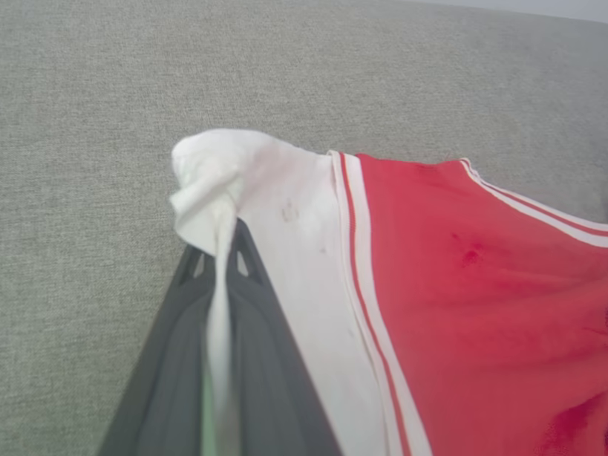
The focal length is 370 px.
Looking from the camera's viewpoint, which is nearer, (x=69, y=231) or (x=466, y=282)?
(x=69, y=231)

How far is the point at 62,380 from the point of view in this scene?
129mm

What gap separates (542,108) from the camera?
1.045 ft

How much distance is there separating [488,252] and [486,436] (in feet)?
0.298

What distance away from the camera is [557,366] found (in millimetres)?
197

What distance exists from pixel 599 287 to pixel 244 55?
25.5 cm

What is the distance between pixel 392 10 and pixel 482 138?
0.163 meters

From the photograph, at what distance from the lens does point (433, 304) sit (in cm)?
19.1

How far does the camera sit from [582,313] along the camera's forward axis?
0.215 m

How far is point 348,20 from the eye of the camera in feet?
1.028

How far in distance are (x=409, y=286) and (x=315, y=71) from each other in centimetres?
16.2

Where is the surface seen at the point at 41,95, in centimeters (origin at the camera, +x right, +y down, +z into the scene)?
(-15.1, -7.7, 18.3)

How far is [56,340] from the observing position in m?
0.133

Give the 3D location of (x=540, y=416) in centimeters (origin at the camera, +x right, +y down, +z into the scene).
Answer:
(10.3, 8.3, 18.2)

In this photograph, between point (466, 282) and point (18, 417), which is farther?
point (466, 282)

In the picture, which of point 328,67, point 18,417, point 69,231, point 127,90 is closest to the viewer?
point 18,417

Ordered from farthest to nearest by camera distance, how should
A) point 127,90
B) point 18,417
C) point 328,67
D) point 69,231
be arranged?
1. point 328,67
2. point 127,90
3. point 69,231
4. point 18,417

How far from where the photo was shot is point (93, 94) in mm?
193

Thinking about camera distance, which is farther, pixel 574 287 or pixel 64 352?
pixel 574 287

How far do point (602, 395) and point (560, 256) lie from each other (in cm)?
7.4

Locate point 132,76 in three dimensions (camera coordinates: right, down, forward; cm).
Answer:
(-10.7, -9.6, 20.9)

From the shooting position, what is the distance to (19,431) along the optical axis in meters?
0.118

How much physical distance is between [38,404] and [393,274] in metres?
0.163
